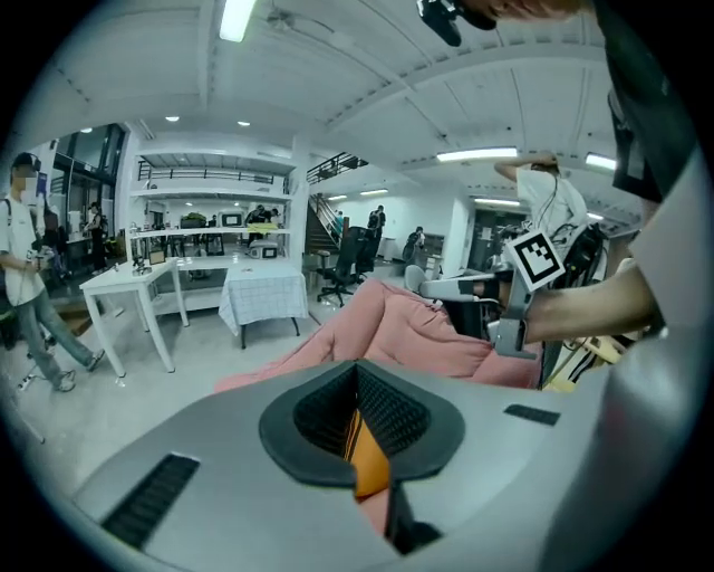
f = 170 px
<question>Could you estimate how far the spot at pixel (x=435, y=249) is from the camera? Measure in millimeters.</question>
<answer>Roughly 4296 millimeters.</answer>
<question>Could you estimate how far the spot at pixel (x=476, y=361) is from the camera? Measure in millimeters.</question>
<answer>361 millimeters.</answer>
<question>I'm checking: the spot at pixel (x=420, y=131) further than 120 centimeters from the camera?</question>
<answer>Yep</answer>
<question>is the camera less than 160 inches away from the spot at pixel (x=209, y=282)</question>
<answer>Yep</answer>
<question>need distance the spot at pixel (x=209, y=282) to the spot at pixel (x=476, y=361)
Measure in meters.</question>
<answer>roughly 2.912 meters</answer>
